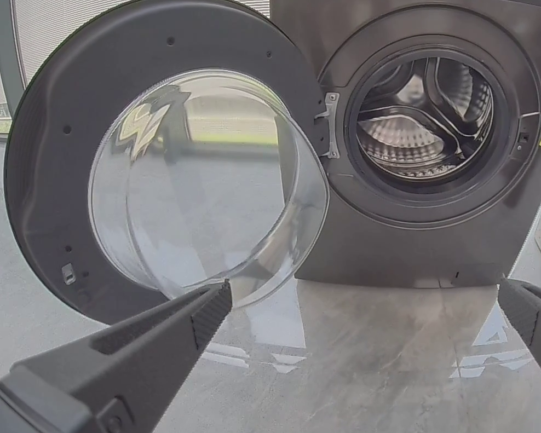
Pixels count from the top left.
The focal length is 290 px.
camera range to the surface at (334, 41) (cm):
39.2
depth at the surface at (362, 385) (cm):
56.9
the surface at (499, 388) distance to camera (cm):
45.9
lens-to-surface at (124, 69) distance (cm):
24.3
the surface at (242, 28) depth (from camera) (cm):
28.6
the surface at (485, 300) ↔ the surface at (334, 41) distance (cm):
74.7
